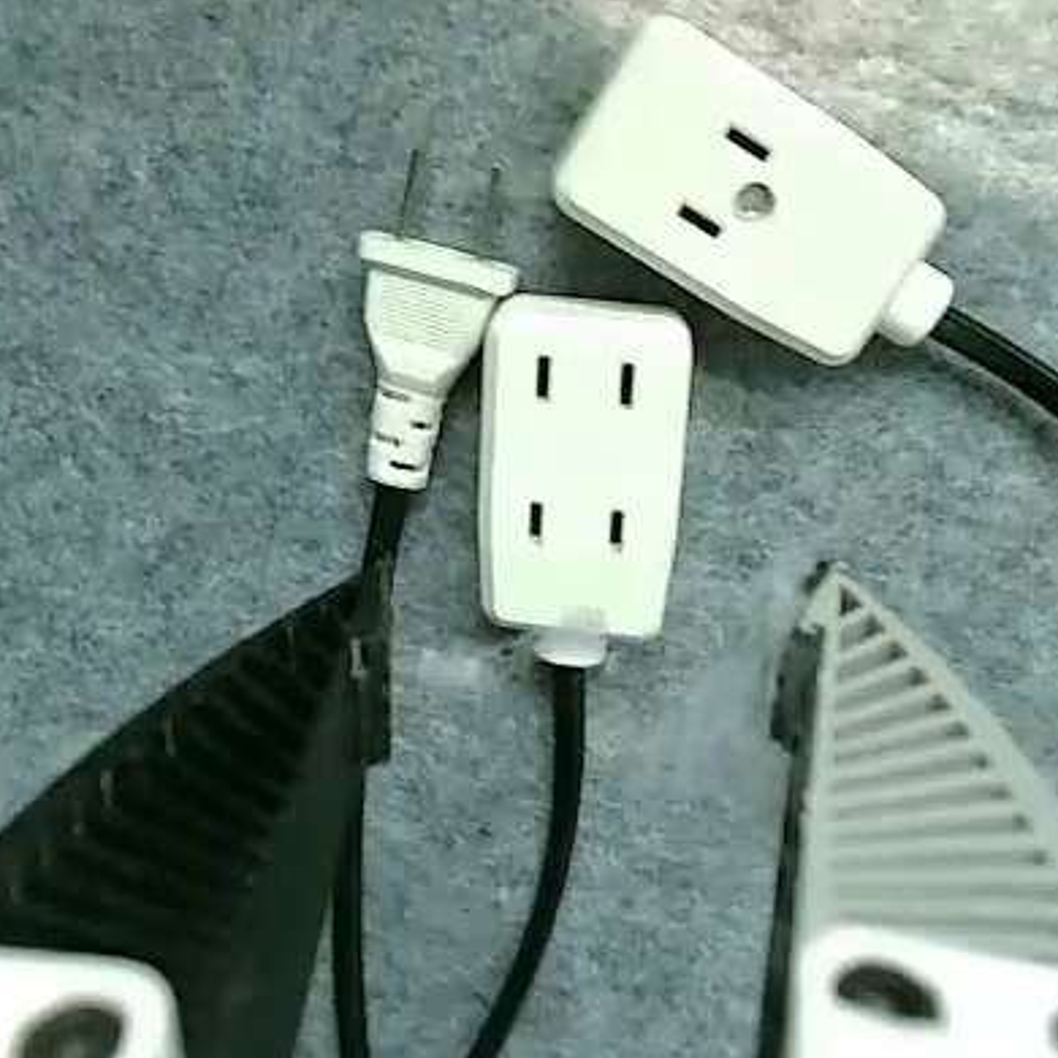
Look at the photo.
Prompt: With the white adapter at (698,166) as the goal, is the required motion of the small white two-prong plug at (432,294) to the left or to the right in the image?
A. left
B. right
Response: B.

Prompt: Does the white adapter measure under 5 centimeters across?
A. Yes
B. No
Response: A.

